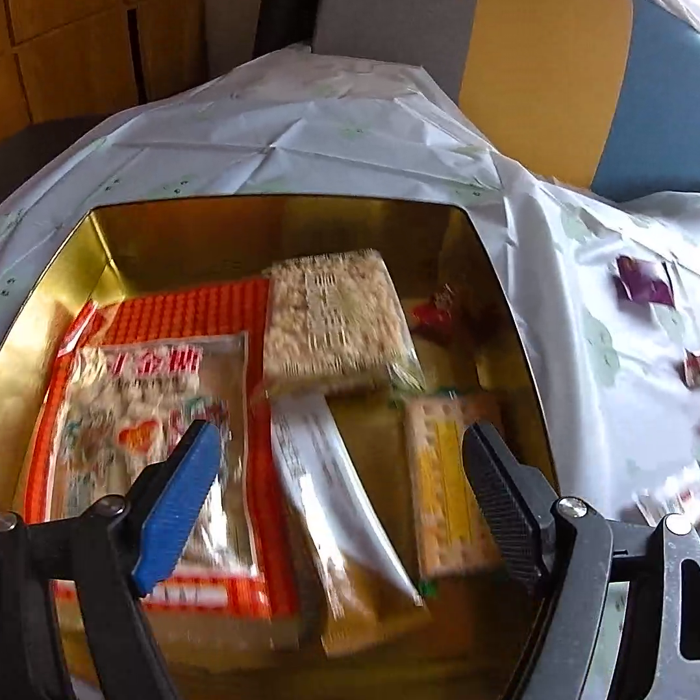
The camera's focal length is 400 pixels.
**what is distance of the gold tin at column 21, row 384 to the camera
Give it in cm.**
18.0cm.

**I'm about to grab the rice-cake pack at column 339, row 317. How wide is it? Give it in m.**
0.075m.

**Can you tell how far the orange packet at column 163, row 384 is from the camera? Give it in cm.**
20.3cm.

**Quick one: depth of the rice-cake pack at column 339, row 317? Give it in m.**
0.215m.

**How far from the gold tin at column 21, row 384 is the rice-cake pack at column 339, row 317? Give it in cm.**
19.7cm.

